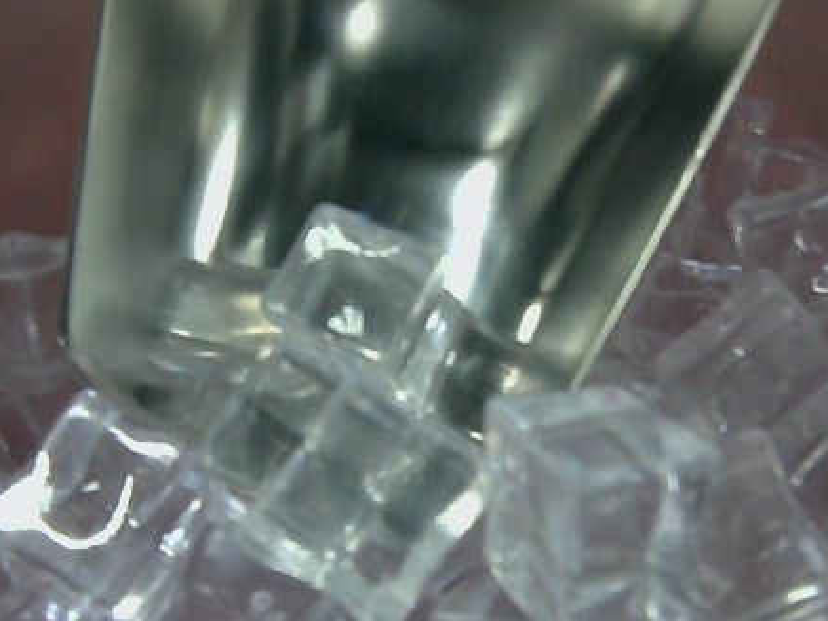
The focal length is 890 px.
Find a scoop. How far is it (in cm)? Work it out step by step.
Location: (503, 82)
Edges: (82, 163), (697, 163)
Apparent size = 697 - 82 = 615 px
Real size: about 9.7 cm
Depth = focal length * real size / apparent size = 890 * 9.7 / 615 = 14.0 cm
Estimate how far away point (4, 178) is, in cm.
16.9
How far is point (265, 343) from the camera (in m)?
0.14
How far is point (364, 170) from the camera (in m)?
0.15
